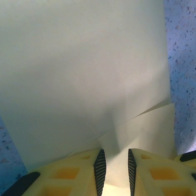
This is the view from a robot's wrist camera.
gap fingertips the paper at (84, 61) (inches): 2.2
